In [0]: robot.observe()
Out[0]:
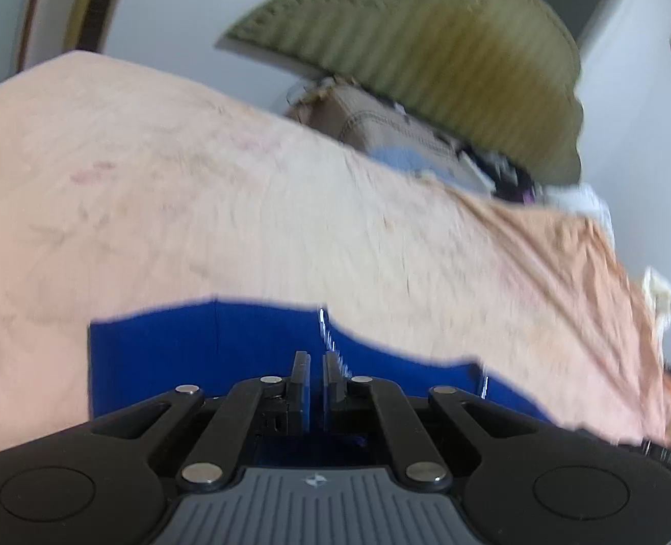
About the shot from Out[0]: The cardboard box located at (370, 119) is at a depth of one hundred two centimetres.
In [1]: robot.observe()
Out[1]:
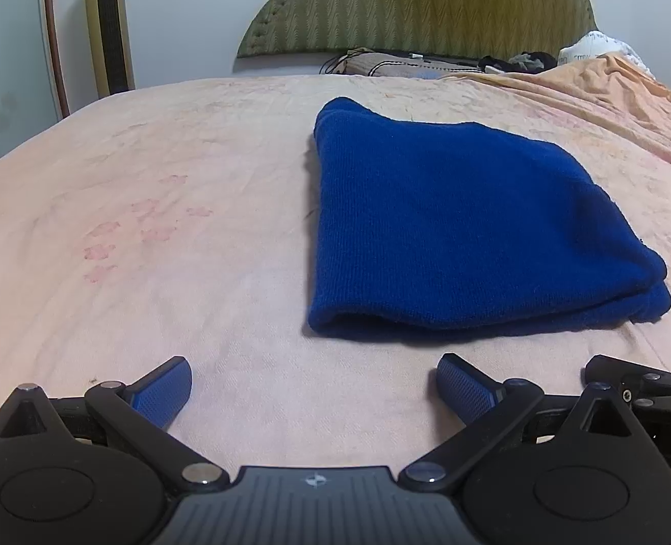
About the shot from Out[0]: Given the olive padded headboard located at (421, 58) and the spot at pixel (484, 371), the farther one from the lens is the olive padded headboard located at (421, 58).
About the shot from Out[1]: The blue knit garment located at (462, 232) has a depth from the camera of nineteen centimetres.
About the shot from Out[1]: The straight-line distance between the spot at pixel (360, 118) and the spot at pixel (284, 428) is twenty-five centimetres.
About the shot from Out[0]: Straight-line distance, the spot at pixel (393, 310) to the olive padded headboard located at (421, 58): one hundred twenty-seven centimetres.
